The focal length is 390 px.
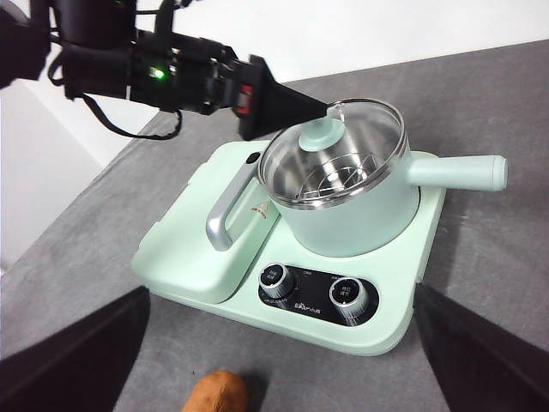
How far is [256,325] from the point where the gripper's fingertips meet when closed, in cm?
32.0

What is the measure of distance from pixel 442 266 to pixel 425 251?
49 mm

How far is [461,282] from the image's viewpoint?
0.40 metres

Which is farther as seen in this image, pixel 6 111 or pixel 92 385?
pixel 6 111

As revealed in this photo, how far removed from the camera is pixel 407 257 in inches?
14.93

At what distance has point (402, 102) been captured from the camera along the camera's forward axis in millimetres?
645

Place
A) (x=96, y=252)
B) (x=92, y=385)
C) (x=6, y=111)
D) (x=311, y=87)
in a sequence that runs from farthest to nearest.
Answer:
(x=6, y=111)
(x=311, y=87)
(x=96, y=252)
(x=92, y=385)

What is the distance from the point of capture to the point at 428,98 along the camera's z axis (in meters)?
0.62

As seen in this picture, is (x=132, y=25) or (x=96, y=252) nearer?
(x=132, y=25)

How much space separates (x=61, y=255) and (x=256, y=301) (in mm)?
526

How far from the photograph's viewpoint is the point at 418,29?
684 millimetres

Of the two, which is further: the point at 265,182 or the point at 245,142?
the point at 245,142

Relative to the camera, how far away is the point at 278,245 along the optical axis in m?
0.47

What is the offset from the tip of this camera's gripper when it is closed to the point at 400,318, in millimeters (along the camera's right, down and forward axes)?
(104, 71, 220)

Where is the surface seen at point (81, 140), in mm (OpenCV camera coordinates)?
(-760, -245, 1481)

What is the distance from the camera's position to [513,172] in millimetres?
462

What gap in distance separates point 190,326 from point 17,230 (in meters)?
1.16

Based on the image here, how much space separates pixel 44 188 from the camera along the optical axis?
4.616 feet

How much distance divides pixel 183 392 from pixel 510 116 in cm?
54.4

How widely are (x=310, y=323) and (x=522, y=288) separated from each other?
0.20 meters

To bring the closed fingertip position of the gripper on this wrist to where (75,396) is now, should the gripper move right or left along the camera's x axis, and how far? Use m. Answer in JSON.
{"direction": "left", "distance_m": 0.047}

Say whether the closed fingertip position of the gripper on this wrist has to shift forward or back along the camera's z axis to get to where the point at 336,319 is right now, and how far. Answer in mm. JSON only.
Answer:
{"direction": "forward", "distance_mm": 243}

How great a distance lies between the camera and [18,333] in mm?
644

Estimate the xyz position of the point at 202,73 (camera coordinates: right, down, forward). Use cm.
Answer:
(-6.7, -11.2, 33.0)

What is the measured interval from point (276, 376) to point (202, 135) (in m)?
0.60

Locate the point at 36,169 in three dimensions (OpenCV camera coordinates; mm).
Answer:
(-872, -125, 1384)

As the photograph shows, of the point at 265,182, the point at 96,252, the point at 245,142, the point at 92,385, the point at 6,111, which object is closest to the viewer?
the point at 92,385
